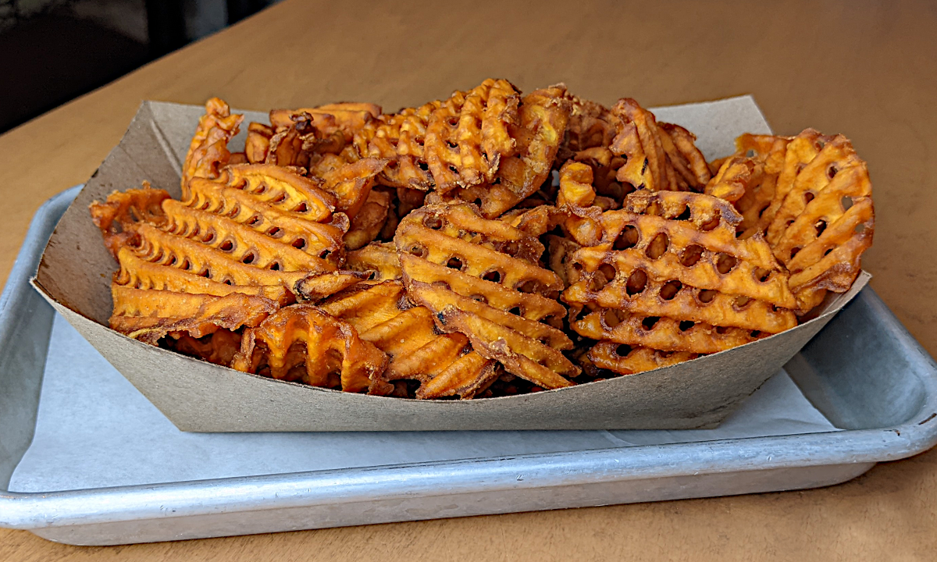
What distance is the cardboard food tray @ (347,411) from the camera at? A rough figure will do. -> roughly 23 centimetres
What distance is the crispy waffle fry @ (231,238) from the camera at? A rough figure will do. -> roughly 24 centimetres
